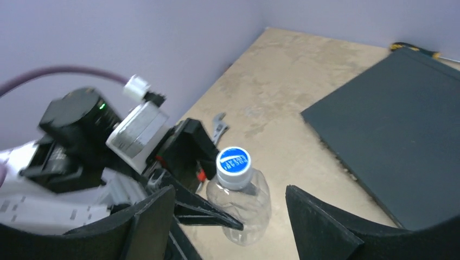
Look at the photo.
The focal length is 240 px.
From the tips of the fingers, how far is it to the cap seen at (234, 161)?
52 millimeters
